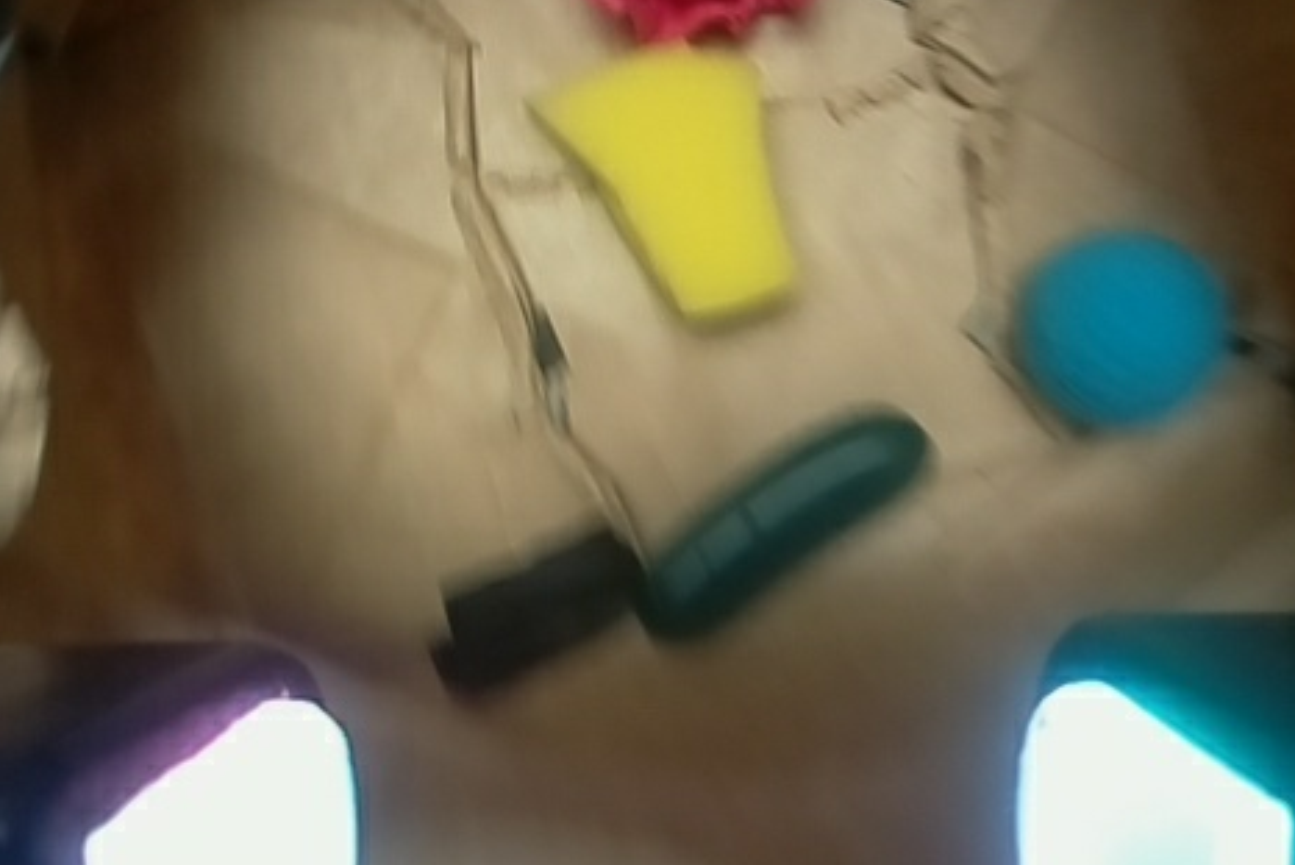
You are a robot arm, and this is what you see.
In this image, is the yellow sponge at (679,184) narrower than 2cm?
Nope.
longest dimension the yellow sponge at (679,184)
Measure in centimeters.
5.9cm.
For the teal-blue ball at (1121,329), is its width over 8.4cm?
Nope.
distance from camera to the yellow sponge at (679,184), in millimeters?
184mm.
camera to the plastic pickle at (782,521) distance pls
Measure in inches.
8.1in.
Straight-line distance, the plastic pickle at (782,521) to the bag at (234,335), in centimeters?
13.4cm.
